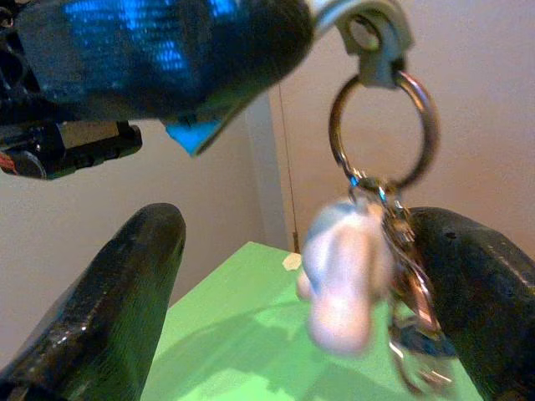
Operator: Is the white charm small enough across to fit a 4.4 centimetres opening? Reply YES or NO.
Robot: YES.
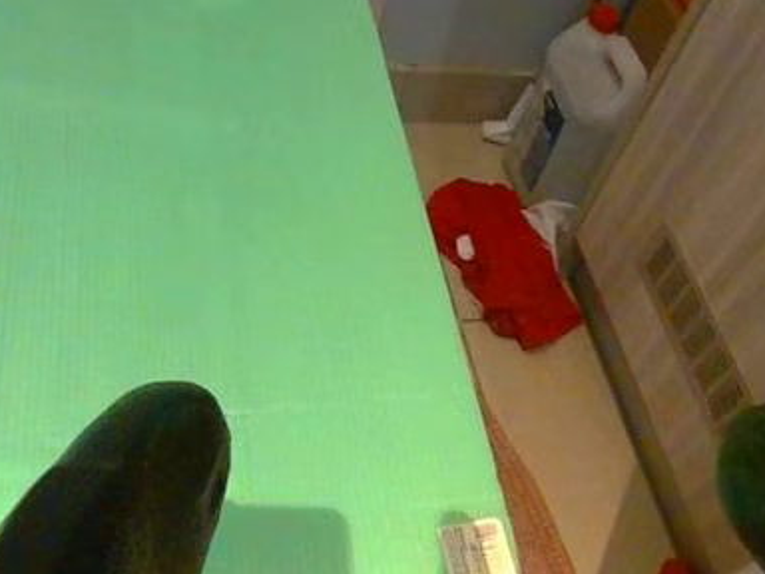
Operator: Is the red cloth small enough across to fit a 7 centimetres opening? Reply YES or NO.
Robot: NO.
